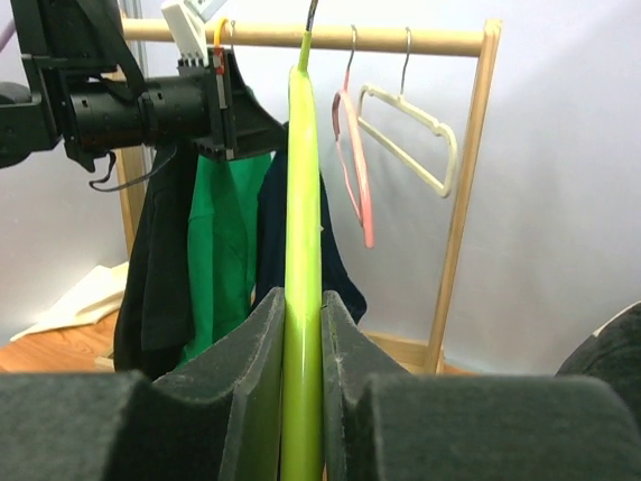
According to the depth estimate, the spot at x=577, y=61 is 60.5 cm from the camera.
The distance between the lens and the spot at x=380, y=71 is 74.9 cm.
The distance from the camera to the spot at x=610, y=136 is 61.4 cm.
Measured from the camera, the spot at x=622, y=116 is 59.9 cm away.
